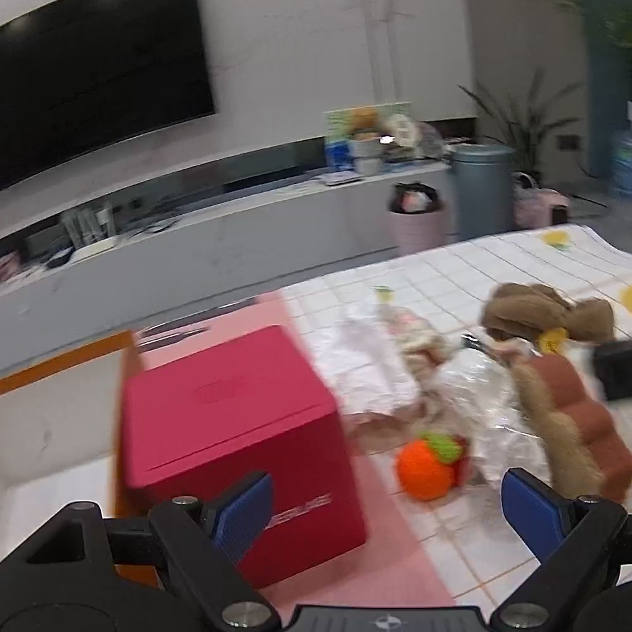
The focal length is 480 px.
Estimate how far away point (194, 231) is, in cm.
163.3
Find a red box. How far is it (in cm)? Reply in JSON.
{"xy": [231, 409], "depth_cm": 24.9}
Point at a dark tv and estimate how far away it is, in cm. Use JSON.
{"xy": [104, 65], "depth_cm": 130.3}
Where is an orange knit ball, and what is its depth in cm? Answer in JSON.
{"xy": [421, 474], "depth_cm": 32.2}
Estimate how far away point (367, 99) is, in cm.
187.4
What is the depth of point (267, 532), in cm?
26.3
